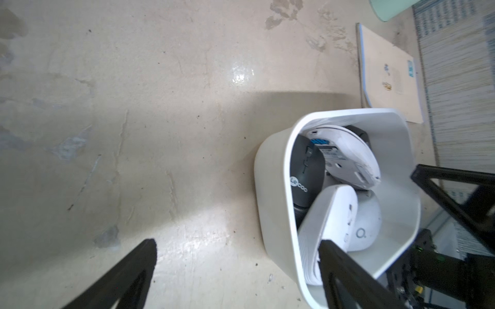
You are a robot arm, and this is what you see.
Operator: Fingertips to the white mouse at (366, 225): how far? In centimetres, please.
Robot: 19.2
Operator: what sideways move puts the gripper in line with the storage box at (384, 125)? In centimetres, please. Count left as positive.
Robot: -18.7
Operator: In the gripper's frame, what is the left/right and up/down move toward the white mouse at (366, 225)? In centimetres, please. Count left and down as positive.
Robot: -15.2, 8.2
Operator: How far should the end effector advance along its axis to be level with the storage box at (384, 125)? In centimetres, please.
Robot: 15.1
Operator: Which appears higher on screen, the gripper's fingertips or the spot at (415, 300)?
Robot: the gripper's fingertips
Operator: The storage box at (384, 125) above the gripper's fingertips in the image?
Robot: yes
